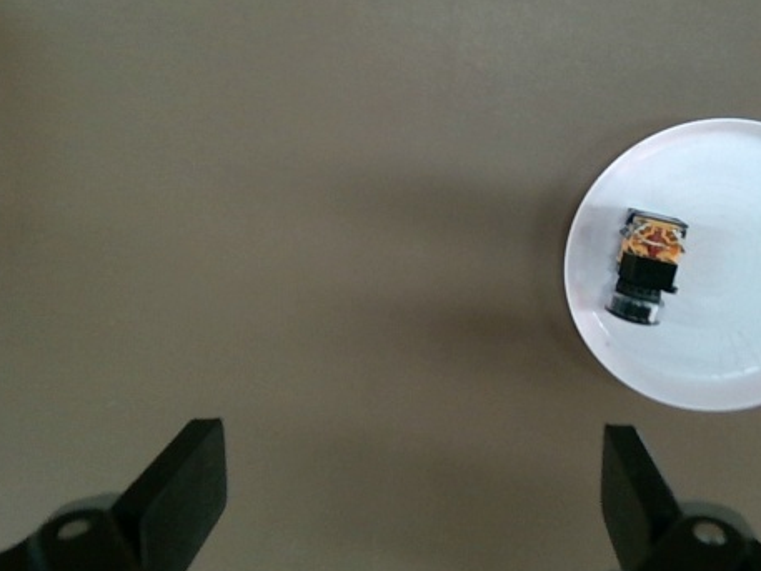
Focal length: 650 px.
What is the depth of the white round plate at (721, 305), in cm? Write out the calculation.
Actual size ≈ 18.5 cm
Edges: (721, 120), (721, 410)
Size in the image = 410 − 120 = 290 px
Depth = focal length × actual size / size in the image = 650 × 18.5 / 290 = 41.5 cm
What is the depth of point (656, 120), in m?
0.399
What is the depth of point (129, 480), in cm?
48.1
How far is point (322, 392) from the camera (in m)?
0.453
